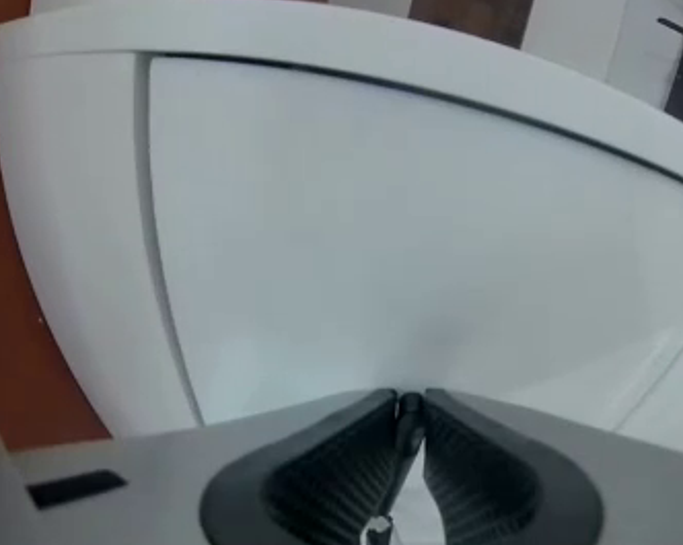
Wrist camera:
The depth of the spot at pixel <196, 297> is 116 millimeters.
The spot at pixel <375, 383> is farther from the camera than the spot at pixel <595, 258> by 36 millimeters.
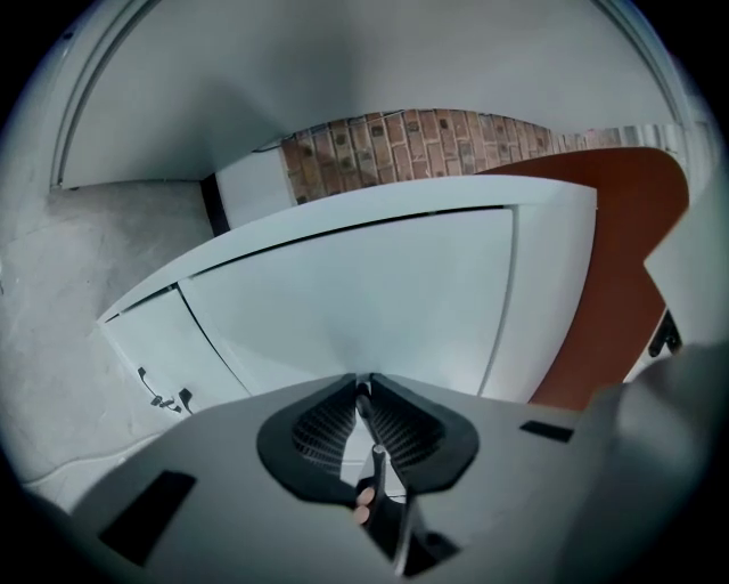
The depth of the spot at pixel <257, 226> is 70 millimeters.
The spot at pixel <432, 151> is farther from the camera than the spot at pixel <388, 323> by 375 millimeters.
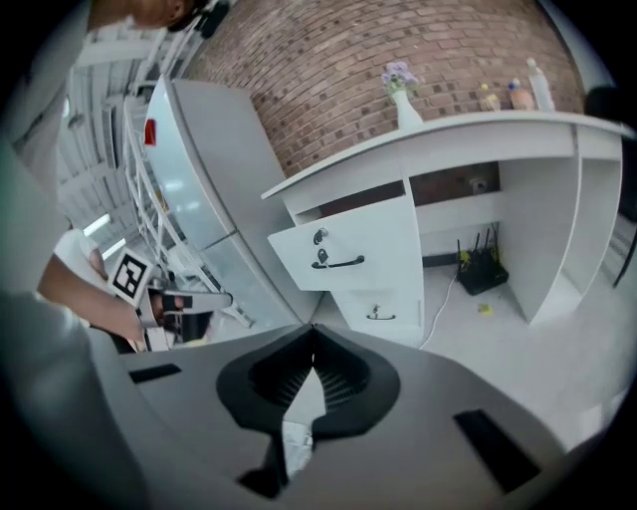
The depth of the spot at pixel <363, 164> is 290 millimeters.
The spot at pixel <194, 254> is farther from the camera than the spot at pixel <408, 317> by 403 millimeters.
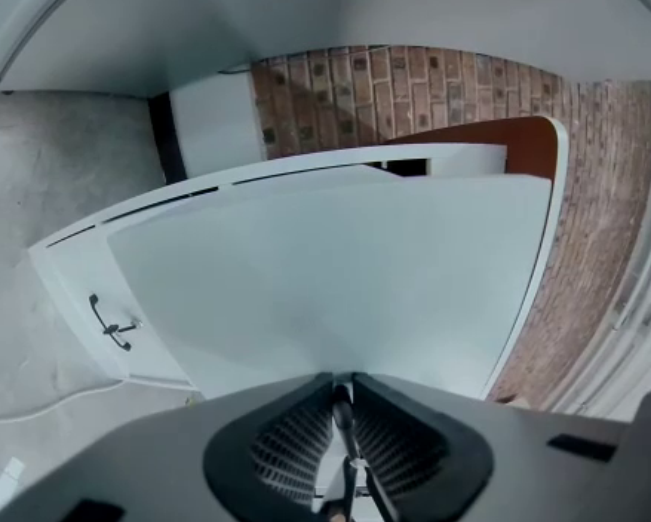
The depth of the spot at pixel <411, 337> is 95 millimeters.
The spot at pixel <509, 153> is farther from the camera than the spot at pixel <424, 283> by 57 millimeters.
